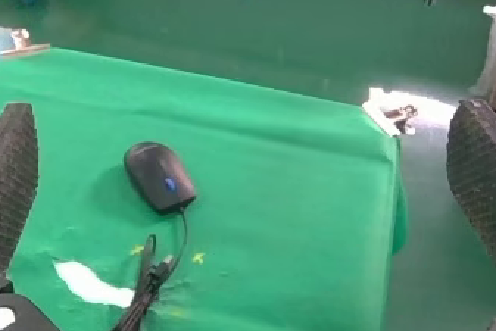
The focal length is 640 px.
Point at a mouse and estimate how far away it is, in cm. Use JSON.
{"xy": [162, 181], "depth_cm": 70.2}
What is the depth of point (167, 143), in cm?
79.2
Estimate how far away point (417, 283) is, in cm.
157.4
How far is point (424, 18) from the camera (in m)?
2.752
